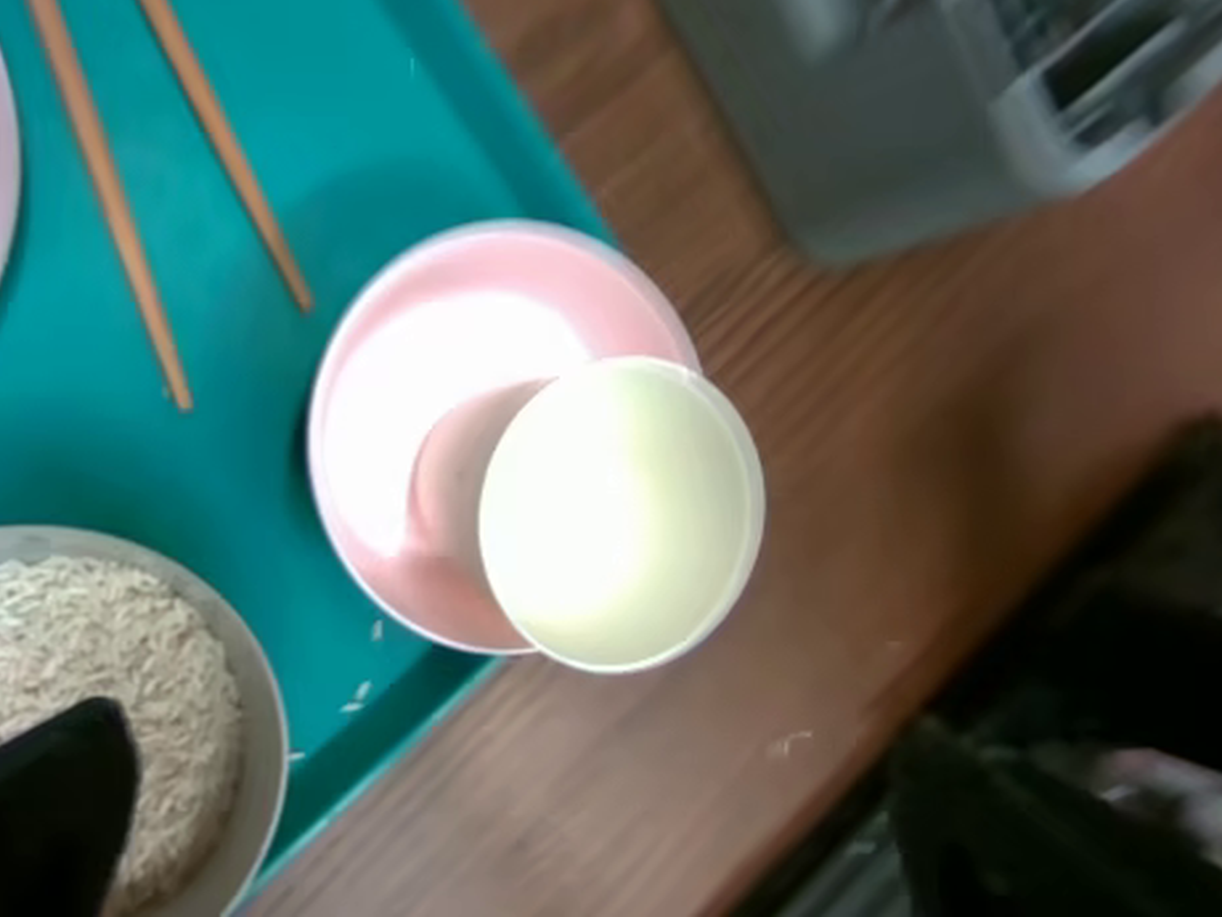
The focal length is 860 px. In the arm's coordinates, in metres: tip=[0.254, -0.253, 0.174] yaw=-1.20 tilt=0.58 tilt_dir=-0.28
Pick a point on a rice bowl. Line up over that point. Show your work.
Rice bowl: pixel (11, 682)
Spot straight below the gripper: (299, 548)
Gap right in the picture ≈ -0.076 m
Gap up in the picture ≈ -0.032 m
Picture right, in the arm's axes = (cos(yaw), sin(yaw)) = (cos(-1.20), sin(-1.20)) = (0.362, -0.932)
Picture up, in the arm's axes = (-sin(yaw), cos(yaw)) = (0.932, 0.362)
Move = gap right × picture right + gap up × picture up = -0.076 × (0.362, -0.932) + (-0.032) × (0.932, 0.362) = (-0.057, 0.059) m
Goal = tip + move = (0.254, -0.253) + (-0.057, 0.059) = (0.197, -0.194) m
Distance to move = √((-0.057)² + 0.059²) = 0.082 m
Already lined up (within 0.02 m)? 0.082 ≥ 0.02, so no
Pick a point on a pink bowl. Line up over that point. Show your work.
Pink bowl: pixel (385, 388)
Spot straight below the gripper: (299, 548)
Gap right in the picture ≈ 0.019 m
Gap up in the picture ≈ 0.047 m
Picture right, in the arm's axes = (cos(yaw), sin(yaw)) = (cos(-1.20), sin(-1.20)) = (0.362, -0.932)
Picture up, in the arm's axes = (-sin(yaw), cos(yaw)) = (0.932, 0.362)
Move = gap right × picture right + gap up × picture up = 0.019 × (0.362, -0.932) + 0.047 × (0.932, 0.362) = (0.051, -0.001) m
Goal = tip + move = (0.254, -0.253) + (0.051, -0.001) = (0.305, -0.254) m
Distance to move = √(0.051² + (-0.001)²) = 0.051 m
Already lined up (within 0.02 m)? 0.051 ≥ 0.02, so no
